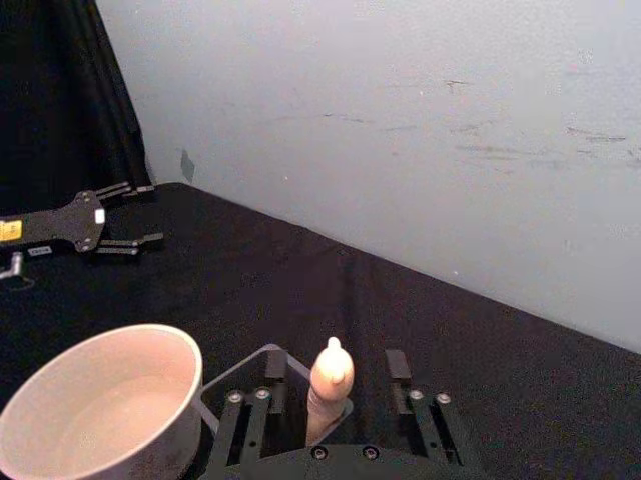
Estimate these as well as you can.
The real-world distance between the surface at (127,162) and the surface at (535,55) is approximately 90.6cm.
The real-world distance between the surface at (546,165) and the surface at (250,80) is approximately 41.8cm.
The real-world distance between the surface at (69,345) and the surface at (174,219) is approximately 31.4cm.
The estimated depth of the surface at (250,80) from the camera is 57.9cm.
